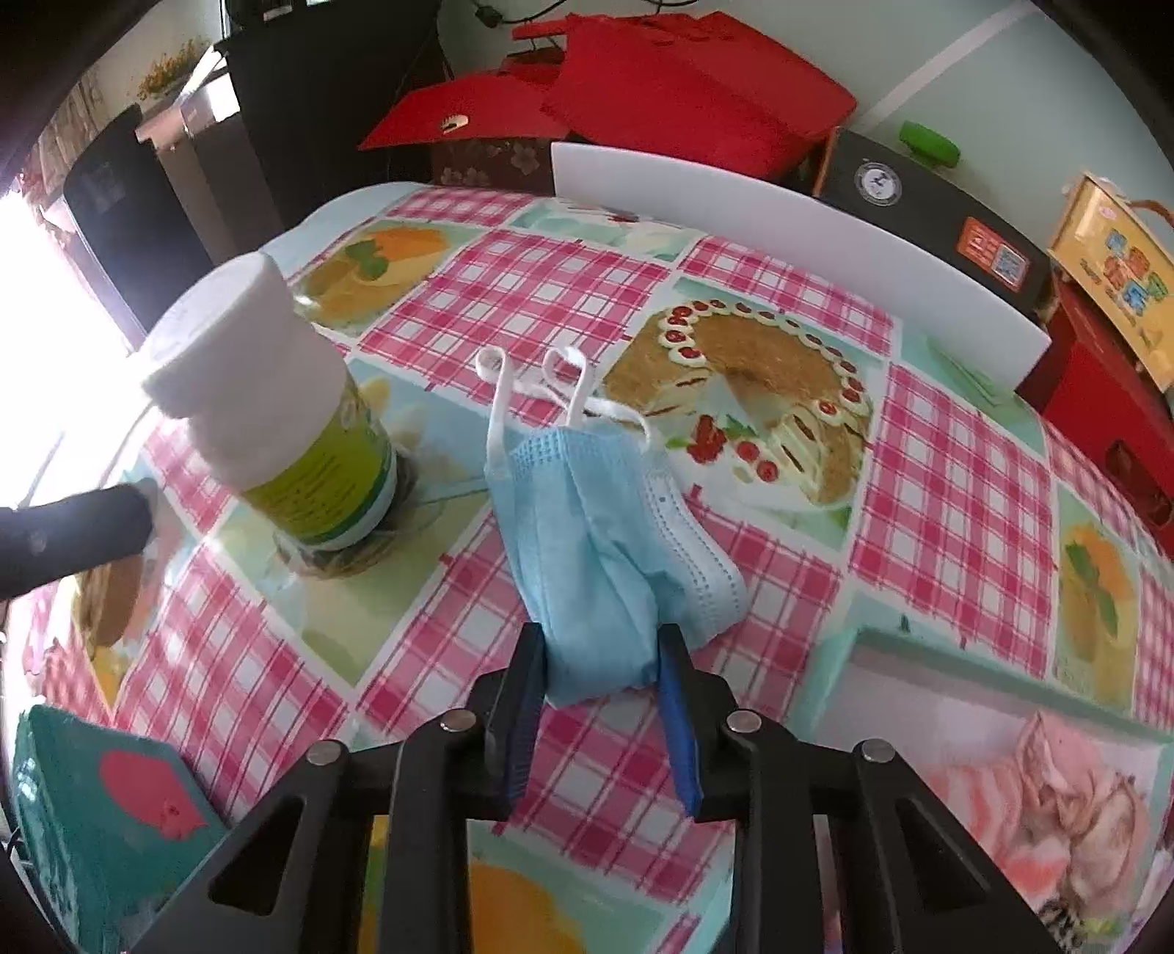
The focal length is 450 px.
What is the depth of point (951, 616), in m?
0.130
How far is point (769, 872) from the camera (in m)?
0.042
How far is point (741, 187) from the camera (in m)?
0.234
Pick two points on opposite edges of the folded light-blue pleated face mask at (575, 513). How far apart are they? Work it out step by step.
Real size ≈ 6.0 cm
Edges: (500, 535), (679, 484)
Size in the image = √((679 - 500)² + (535 - 484)²) = 186 px
